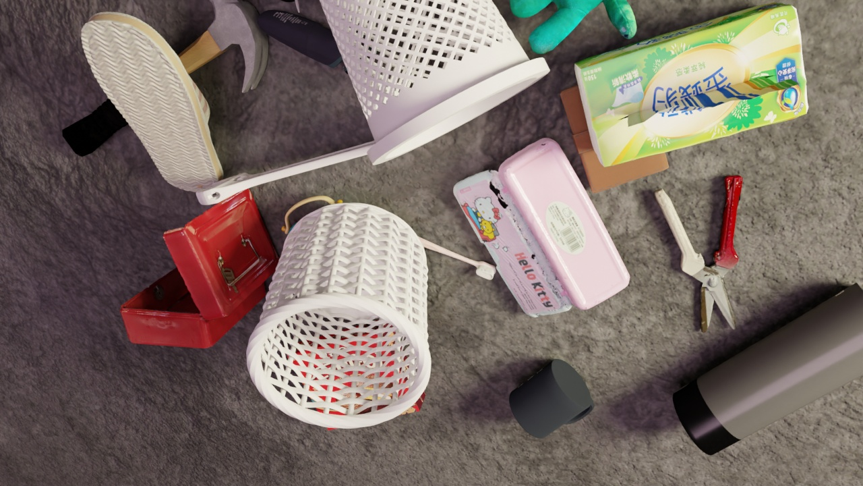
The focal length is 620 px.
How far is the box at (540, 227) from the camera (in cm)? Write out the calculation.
Opposite edges: (505, 159), (588, 309)
Physical size: about 19.8 cm
Size in the image = sqrt((588 - 505)^2 + (309 - 159)^2) = 171 px
Distance = focal length * physical size / size in the image = 620 * 19.8 / 171 = 71.8 cm
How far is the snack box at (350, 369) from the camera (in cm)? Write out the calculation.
Opposite edges: (269, 368), (430, 369)
Physical size: about 22.8 cm
Size in the image = sqrt((430 - 269)^2 + (369 - 368)^2) = 161 px
Distance = focal length * physical size / size in the image = 620 * 22.8 / 161 = 87.8 cm
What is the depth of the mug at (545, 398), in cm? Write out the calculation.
Opposite edges: (520, 425), (581, 377)
Physical size: about 10.1 cm
Size in the image = sqrt((581 - 520)^2 + (425 - 377)^2) = 78 px
Distance = focal length * physical size / size in the image = 620 * 10.1 / 78 = 80.3 cm
